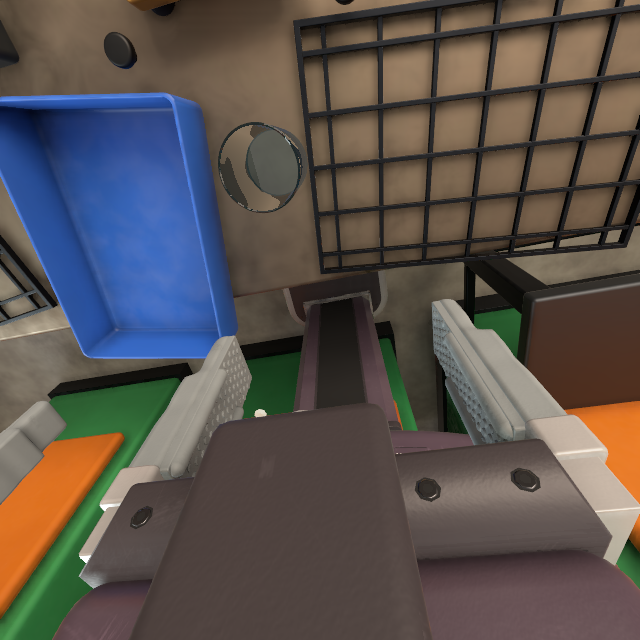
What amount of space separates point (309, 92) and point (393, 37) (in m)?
0.12

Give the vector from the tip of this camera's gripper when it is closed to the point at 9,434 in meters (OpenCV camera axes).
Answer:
(-0.218, 0.066, 0.056)

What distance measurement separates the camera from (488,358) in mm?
103

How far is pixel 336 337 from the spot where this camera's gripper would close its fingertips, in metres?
0.84

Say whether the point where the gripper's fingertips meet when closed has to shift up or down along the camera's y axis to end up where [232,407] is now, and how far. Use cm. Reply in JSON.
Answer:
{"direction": "down", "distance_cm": 2.7}

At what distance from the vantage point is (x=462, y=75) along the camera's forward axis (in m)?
0.40

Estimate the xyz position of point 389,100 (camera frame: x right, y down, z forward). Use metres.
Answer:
(0.092, -0.291, 0.418)

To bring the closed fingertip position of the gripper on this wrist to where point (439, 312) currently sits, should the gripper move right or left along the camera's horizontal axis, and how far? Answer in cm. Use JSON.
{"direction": "right", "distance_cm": 4.4}

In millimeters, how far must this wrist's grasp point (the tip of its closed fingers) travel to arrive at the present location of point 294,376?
1233

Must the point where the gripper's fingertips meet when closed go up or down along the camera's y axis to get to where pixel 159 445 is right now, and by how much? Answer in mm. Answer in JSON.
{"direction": "down", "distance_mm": 28}

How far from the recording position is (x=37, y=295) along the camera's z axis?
57.4 cm

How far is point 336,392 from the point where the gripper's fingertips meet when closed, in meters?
0.64

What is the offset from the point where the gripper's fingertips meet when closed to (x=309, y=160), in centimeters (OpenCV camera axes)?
(-2.2, -23.6, 28.7)

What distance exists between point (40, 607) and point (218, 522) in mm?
1335

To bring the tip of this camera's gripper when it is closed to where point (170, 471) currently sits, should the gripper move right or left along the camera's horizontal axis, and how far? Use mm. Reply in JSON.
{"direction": "left", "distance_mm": 51}

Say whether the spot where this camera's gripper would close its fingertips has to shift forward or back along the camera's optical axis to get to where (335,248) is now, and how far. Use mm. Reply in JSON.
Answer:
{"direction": "forward", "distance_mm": 359}

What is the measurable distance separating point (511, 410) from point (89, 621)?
3.90 inches

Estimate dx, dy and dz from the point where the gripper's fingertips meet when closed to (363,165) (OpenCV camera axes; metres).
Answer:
(0.055, -0.235, 0.299)

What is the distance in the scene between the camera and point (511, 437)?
0.267 feet

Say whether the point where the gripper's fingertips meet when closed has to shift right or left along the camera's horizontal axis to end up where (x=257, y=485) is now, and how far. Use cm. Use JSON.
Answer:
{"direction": "left", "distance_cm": 1.6}
